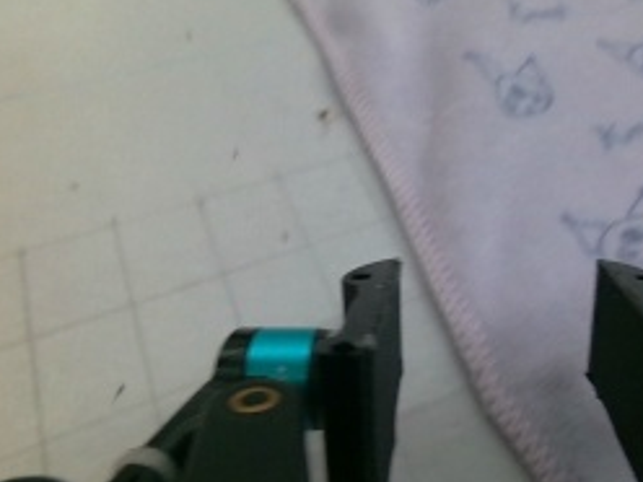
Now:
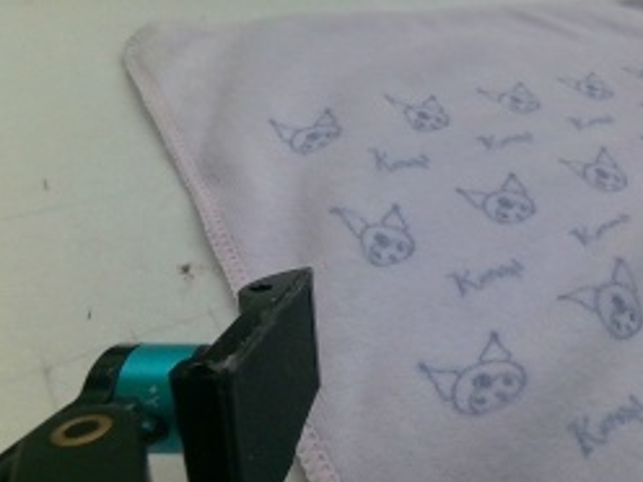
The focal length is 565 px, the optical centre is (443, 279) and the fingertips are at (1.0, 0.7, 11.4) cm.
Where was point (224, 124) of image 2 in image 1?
out of view
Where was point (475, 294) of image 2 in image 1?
[622, 147]
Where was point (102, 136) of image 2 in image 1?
out of view
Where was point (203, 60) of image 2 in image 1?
out of view
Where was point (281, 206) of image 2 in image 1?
[411, 56]
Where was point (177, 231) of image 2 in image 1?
[311, 80]
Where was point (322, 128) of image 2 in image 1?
out of view
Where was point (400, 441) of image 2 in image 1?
[544, 290]
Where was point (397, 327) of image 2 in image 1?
[537, 178]
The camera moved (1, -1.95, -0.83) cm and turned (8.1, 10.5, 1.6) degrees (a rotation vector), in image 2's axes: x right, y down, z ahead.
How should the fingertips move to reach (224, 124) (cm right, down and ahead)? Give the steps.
Same point in image 1: out of view, so can't triangulate
Depth ≈ 21.4 cm
Right of the camera = (x - centre x) * depth / focal length = (224 - 443) * 21.4 / 565 = -8.3 cm
Down from the camera = (y - centre y) * depth / focal length = (124 - 279) * 21.4 / 565 = -5.9 cm
From the fingertips = (right, down, depth) - fingertips = (-8.3, -5.9, 21.4) - (1.0, 0.7, 11.4) = (-9.3, -6.6, 10.0) cm
Between the fingers? no
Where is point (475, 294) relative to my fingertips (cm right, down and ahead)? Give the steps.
Same point in image 1: (622, 147)
Lens distortion: small
Corrected for the turn = (622, 147) rotated by (-8.1, -10.5, -1.6) degrees = (508, 229)
Shift in y = 229 - 294 = -65 px
Pixels from centre = 229 - 279 = -50 px
Depth = (focal length * move down - pixels from centre * move ahead) / shift = (565 * (-1.95) - (-50) * (-0.83)) / (-65) = (-1101.75 - 41.5) / (-65) = -1143.25 / (-65) = 17.6 cm
Right of the camera = (x - centre x) * depth / focal length = (475 - 443) * 17.6 / 565 = 1.0 cm
Down from the camera = (y - centre y) * depth / focal length = (294 - 279) * 17.6 / 565 = 0.5 cm
From the fingertips = (right, down, depth) - fingertips = (1.0, 0.5, 17.6) - (1.0, 0.7, 11.4) = (0.0, -0.2, 6.2) cm
Between the fingers? no
